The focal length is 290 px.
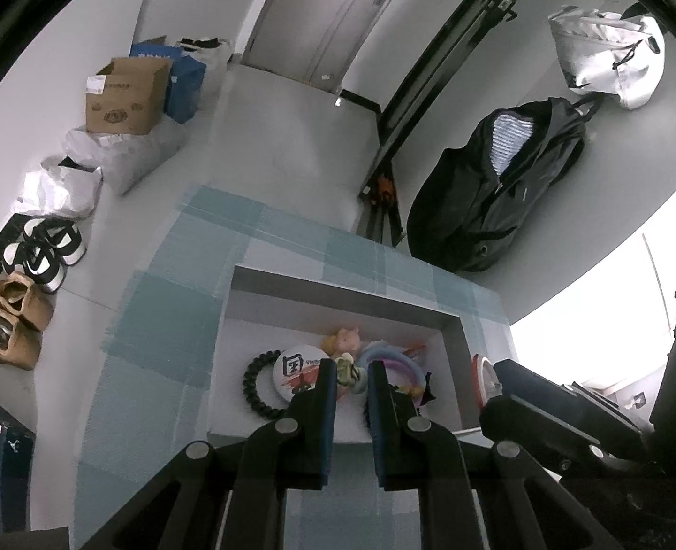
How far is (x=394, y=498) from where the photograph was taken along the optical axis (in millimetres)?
163

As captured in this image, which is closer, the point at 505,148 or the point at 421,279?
the point at 421,279

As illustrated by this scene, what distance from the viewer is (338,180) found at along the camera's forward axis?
47.35 inches

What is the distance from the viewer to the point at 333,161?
129.5 centimetres

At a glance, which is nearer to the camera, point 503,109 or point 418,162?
point 503,109

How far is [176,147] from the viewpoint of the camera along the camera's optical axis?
0.865m

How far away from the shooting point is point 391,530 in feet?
0.474

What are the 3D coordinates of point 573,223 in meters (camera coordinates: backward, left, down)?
(-0.385, -0.415, -0.103)

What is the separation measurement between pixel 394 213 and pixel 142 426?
109.4cm

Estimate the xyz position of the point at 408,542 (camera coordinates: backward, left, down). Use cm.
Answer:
(-14.0, -5.1, 19.6)

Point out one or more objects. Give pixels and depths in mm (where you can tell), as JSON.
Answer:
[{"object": "small figurine", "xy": [343, 340], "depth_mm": 211}, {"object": "black bead bracelet", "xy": [253, 385]}, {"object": "blue-checked tablecloth", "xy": [163, 317], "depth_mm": 177}, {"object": "shallow white box", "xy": [345, 303], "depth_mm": 198}, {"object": "round pin badge", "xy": [299, 368], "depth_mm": 185}, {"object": "white bag", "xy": [608, 58]}]

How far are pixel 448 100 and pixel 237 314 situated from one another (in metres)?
1.147

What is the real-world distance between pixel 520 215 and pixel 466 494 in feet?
1.757

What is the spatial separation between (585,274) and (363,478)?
17.70 inches

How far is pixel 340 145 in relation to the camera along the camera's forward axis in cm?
144.0

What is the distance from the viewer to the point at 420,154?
104.6 cm

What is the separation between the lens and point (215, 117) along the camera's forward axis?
1.138 m

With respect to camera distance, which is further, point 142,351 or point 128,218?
point 128,218
